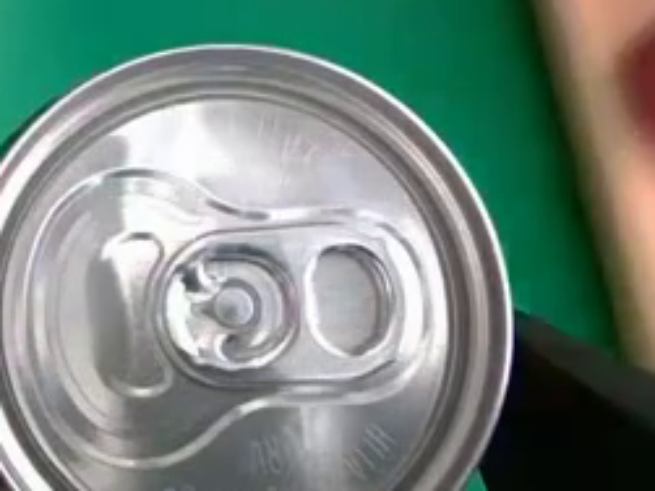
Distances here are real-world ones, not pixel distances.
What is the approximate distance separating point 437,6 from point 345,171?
0.32 meters

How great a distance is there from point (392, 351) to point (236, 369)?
1.6cm

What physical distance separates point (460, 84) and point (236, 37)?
0.324ft

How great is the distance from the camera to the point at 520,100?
0.39 metres

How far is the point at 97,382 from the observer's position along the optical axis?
0.08 m

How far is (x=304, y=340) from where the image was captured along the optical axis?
0.283 feet

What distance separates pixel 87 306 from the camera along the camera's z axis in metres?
0.08

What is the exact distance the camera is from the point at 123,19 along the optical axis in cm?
33.6

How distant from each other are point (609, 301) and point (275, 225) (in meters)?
0.30

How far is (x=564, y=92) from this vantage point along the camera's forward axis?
0.39m

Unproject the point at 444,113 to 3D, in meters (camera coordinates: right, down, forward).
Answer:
(0.047, -0.056, 0.371)

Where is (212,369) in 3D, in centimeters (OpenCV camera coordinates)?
(-1.1, 1.2, 8.3)

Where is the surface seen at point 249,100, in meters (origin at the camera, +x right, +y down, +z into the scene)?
(-0.008, -0.015, 0.088)

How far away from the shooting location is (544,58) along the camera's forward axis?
1.303 ft

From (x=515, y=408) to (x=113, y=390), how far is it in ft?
0.15

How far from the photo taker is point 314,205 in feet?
0.29

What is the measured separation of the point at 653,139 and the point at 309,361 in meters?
0.28

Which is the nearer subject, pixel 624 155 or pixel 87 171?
pixel 87 171

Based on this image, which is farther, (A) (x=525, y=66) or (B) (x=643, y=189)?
(A) (x=525, y=66)

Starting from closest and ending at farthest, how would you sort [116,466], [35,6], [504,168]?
[116,466] < [35,6] < [504,168]

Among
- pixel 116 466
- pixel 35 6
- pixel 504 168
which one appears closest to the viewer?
pixel 116 466

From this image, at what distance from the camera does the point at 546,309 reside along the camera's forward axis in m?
0.35

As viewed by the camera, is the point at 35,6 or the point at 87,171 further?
the point at 35,6
